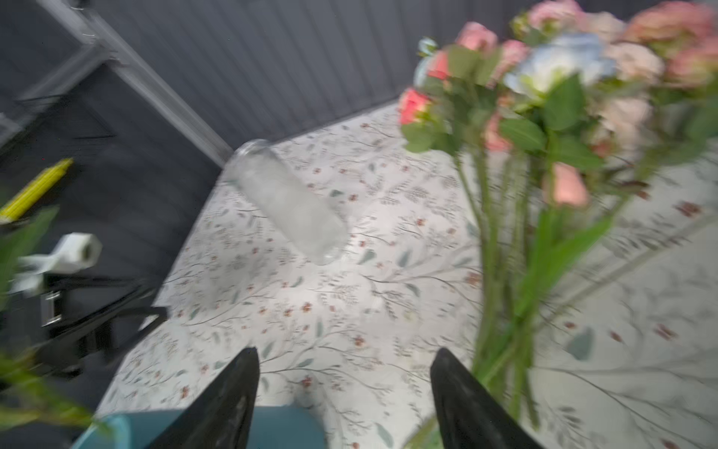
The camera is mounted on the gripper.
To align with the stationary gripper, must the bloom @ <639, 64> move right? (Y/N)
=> N.
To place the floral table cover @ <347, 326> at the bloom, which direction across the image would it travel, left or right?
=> right
